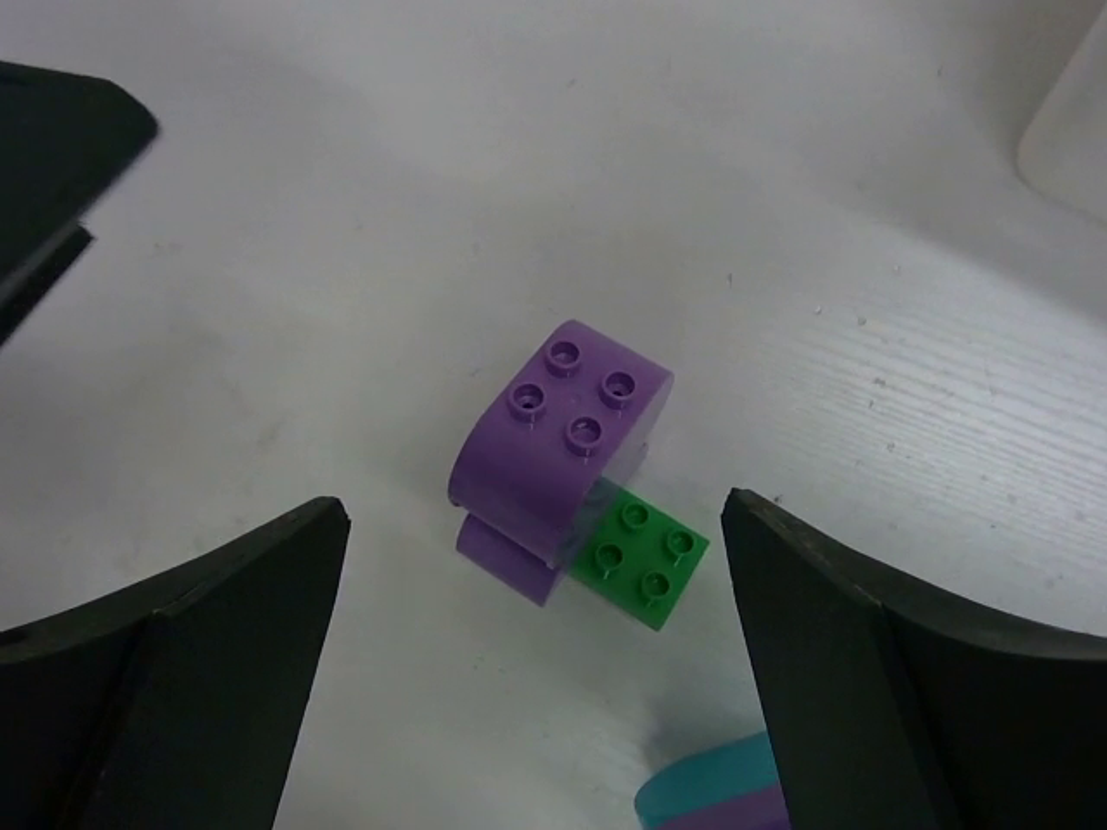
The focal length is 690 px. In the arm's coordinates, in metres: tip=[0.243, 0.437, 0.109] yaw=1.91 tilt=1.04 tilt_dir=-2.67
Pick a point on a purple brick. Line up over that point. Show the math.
Purple brick: pixel (559, 436)
Going straight down, the gripper lands at: (541, 508)
Offset right in the image ≈ 0.004 m
Offset up in the image ≈ 0.017 m
Image right, in the arm's axes = (cos(yaw), sin(yaw)) = (cos(1.91), sin(1.91)) = (-0.333, 0.943)
Image up, in the arm's axes = (-sin(yaw), cos(yaw)) = (-0.943, -0.333)
Move = offset right × image right + offset up × image up = 0.004 × (-0.333, 0.943) + 0.017 × (-0.943, -0.333) = (-0.017, -0.002) m
New position = tip + move = (0.243, 0.437) + (-0.017, -0.002) = (0.226, 0.435) m
Length of the move = √((-0.017)² + (-0.002)²) = 0.017 m
Lined up to begin with (within 0.02 m)? 0.017 < 0.02, so yes
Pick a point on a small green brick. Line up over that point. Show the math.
Small green brick: pixel (640, 561)
Going straight down, the gripper lands at: (541, 508)
Offset right in the image ≈ 0.016 m
Offset up in the image ≈ -0.014 m
Image right, in the arm's axes = (cos(yaw), sin(yaw)) = (cos(1.91), sin(1.91)) = (-0.333, 0.943)
Image up, in the arm's axes = (-sin(yaw), cos(yaw)) = (-0.943, -0.333)
Move = offset right × image right + offset up × image up = 0.016 × (-0.333, 0.943) + (-0.014) × (-0.943, -0.333) = (0.008, 0.020) m
New position = tip + move = (0.243, 0.437) + (0.008, 0.020) = (0.251, 0.457) m
Length of the move = √(0.008² + 0.020²) = 0.022 m
Lined up to begin with (within 0.02 m)? 0.022 ≥ 0.02, so no
